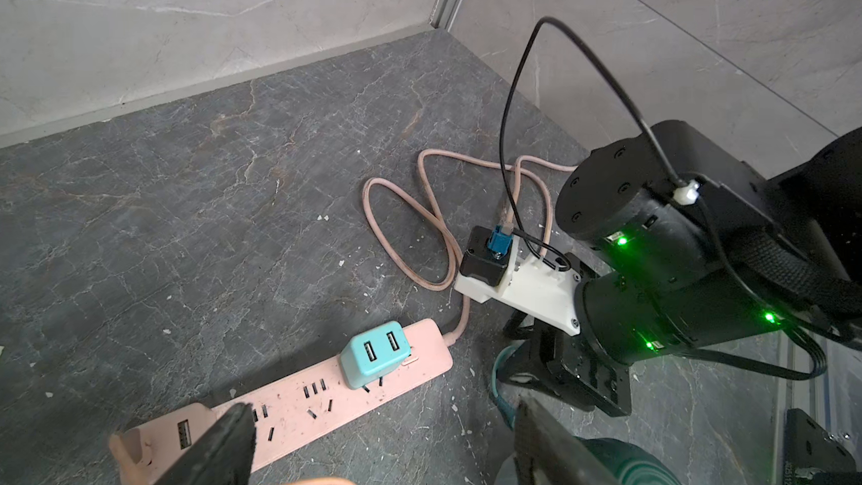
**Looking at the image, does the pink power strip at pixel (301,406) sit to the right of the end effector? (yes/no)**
No

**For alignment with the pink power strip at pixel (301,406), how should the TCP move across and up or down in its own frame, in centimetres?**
5.7 centimetres left; 12.3 centimetres down

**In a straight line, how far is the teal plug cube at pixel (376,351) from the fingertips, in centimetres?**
13.6 centimetres

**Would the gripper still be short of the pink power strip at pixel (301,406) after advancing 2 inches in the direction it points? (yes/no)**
Yes

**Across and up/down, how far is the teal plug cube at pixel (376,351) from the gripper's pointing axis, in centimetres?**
0.5 centimetres left; 8.3 centimetres down

